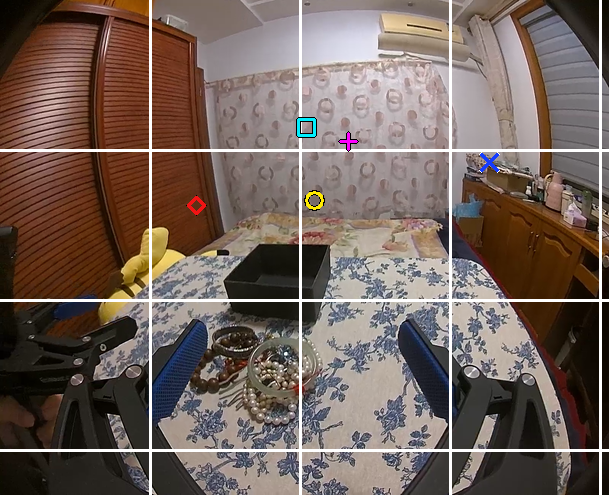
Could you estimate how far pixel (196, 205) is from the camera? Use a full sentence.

Pixel (196, 205) sits 1.28 m from the camera.

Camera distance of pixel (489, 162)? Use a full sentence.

Pixel (489, 162) sits 1.28 m from the camera.

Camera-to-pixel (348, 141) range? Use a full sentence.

Pixel (348, 141) lies at roughly 1.91 m from the camera.

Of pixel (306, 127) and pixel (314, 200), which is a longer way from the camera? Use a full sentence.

Between pixel (306, 127) and pixel (314, 200), the object deeper in the scene is pixel (314, 200).

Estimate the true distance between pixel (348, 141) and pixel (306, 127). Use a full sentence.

A straight line from pixel (348, 141) to pixel (306, 127) would be 0.41 m long.

